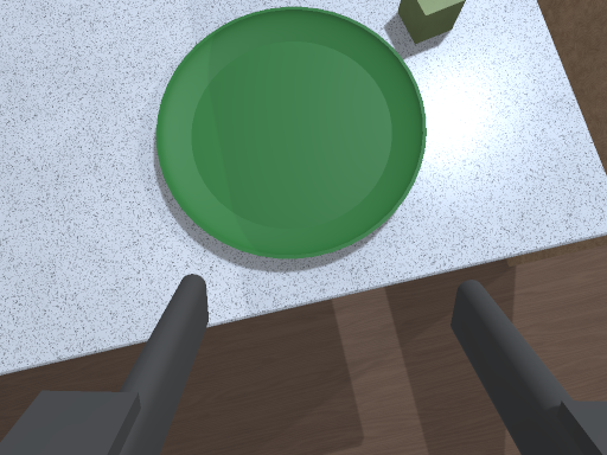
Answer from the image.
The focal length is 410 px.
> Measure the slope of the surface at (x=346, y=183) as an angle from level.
~0 deg
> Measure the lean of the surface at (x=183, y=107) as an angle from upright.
~68 deg
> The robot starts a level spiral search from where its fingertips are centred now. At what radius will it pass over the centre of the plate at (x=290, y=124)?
~17.0 cm
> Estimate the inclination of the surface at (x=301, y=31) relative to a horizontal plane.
~21 deg
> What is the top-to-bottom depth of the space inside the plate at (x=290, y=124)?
~1.3 cm
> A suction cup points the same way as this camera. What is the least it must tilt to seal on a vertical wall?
~78 deg
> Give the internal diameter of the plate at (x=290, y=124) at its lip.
~24.5 cm
